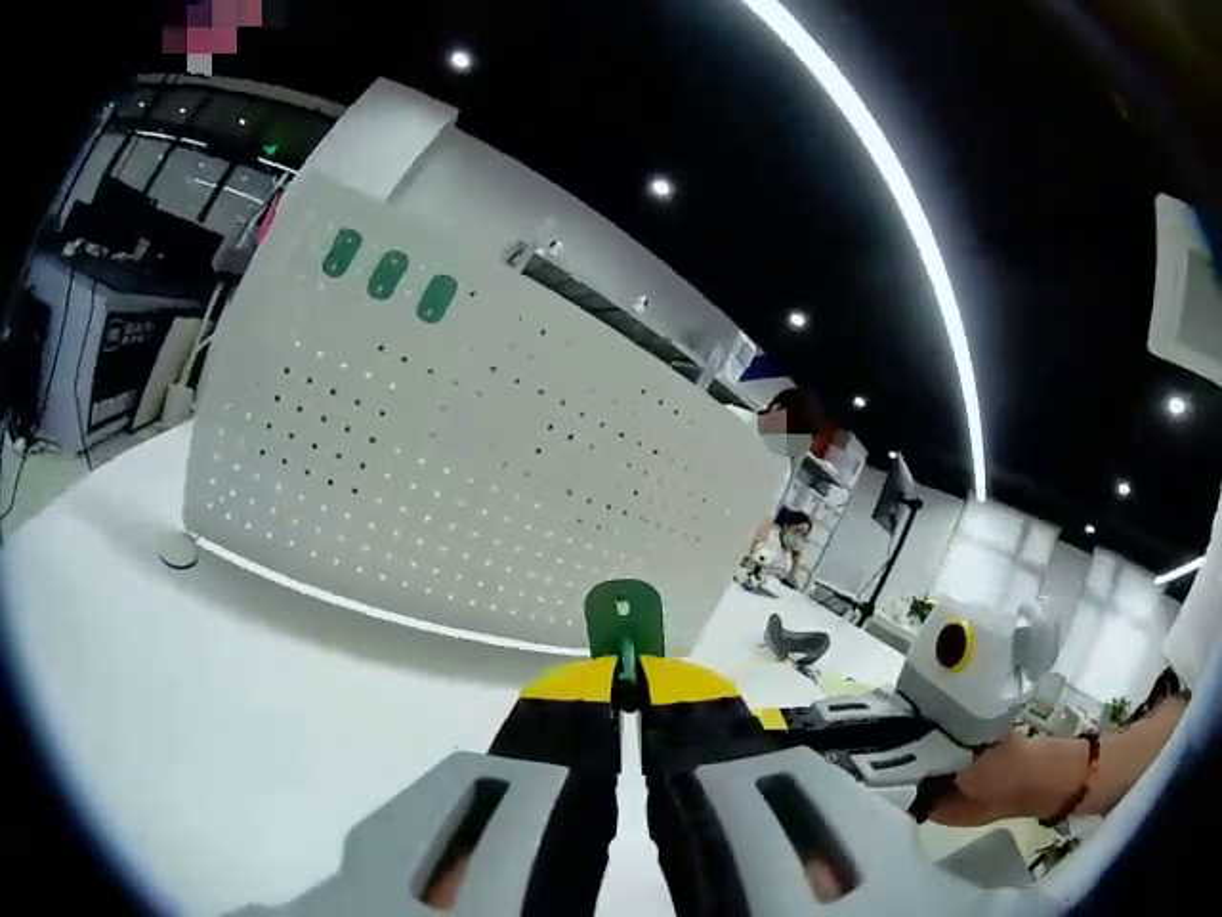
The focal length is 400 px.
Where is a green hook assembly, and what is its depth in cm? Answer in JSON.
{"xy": [623, 621], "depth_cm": 12.2}
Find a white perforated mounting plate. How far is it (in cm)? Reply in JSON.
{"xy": [459, 459], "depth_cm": 35.5}
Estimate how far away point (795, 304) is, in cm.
305.8
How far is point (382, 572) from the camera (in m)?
0.343
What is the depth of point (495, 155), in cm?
214.6
